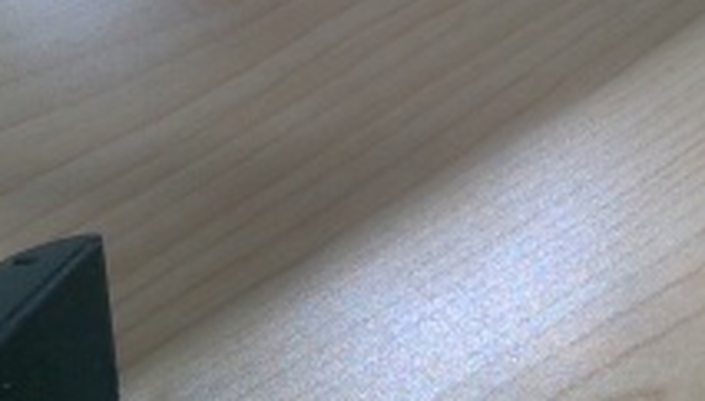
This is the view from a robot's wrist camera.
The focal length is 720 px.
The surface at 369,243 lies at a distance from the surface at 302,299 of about 17 mm.
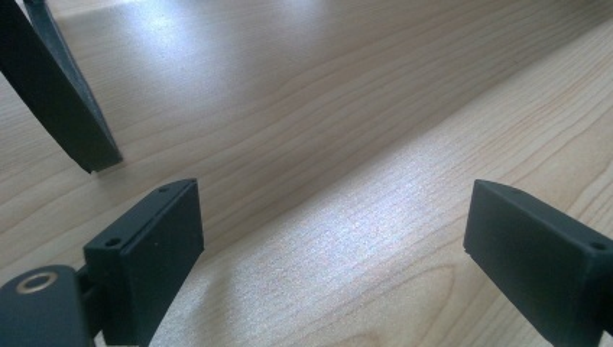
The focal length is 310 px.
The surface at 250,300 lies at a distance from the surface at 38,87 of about 99 mm.
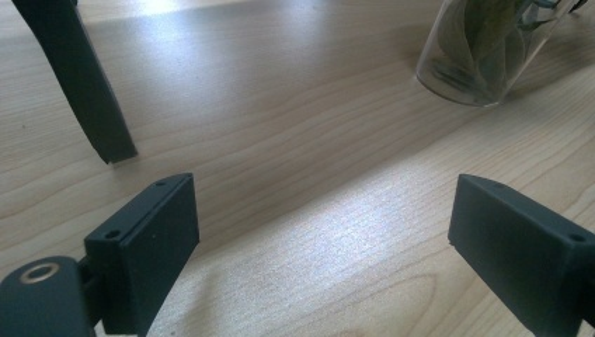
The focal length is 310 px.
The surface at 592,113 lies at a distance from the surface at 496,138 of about 89 mm.
